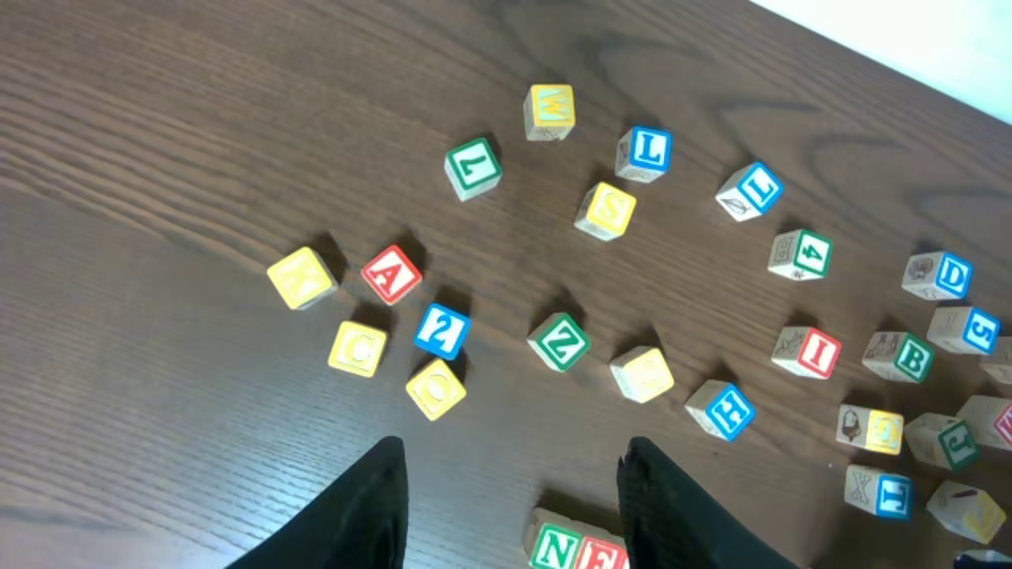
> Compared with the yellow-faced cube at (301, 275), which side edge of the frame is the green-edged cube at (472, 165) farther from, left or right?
left
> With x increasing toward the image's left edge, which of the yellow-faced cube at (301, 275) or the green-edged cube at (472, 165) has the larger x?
the yellow-faced cube
